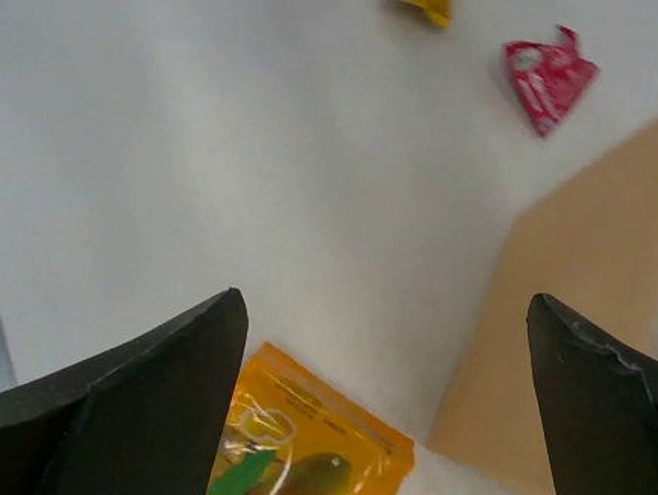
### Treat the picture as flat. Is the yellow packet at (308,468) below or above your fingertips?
below

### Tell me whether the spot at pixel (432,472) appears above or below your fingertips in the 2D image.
below

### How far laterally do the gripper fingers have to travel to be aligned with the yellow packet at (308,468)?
left by 6.0 cm

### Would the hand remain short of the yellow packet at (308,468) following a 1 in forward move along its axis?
yes

